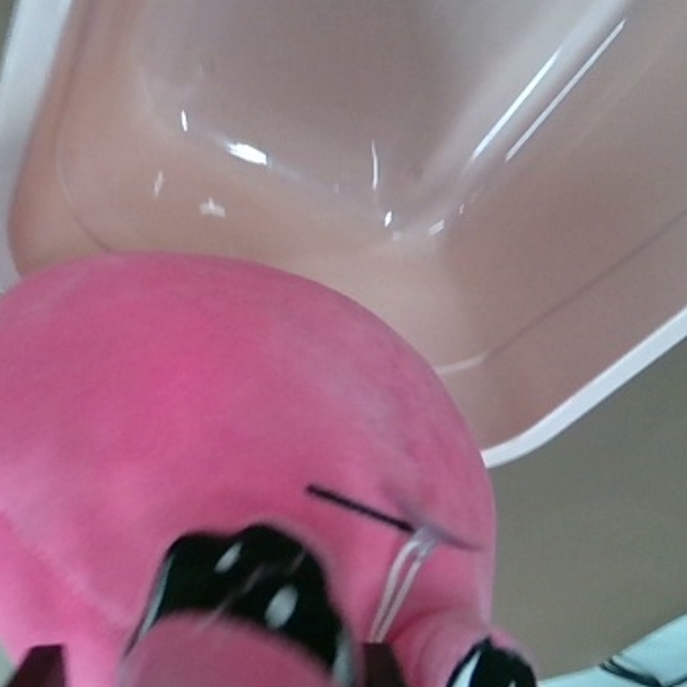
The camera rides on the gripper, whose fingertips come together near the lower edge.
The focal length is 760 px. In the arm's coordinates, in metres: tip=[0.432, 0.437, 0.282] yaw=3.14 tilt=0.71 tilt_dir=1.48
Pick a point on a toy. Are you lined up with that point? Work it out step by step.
Toy: pixel (206, 480)
Going straight down, the gripper lands at: (269, 97)
Error right in the picture ≈ -0.005 m
Error up in the picture ≈ 0.011 m (as if seen from straight overhead; perspective puts the point's pixel below the landing spot)
Picture right, in the arm's axes = (cos(yaw), sin(yaw)) = (cos(3.14), sin(3.14)) = (-1.000, 0.002)
Picture up, in the arm's axes = (-sin(yaw), cos(yaw)) = (-0.002, -1.000)
Move = error right * picture right + error up * picture up = -0.005 * (-1.000, 0.002) + 0.011 * (-0.002, -1.000) = (0.005, -0.011) m
Goal = tip + move = (0.432, 0.437) + (0.005, -0.011) = (0.437, 0.426) m
Distance to move = sqrt(0.005^2 + (-0.011)^2) = 0.012 m
Lined up (within 0.02 m)? 0.012 < 0.02, so yes
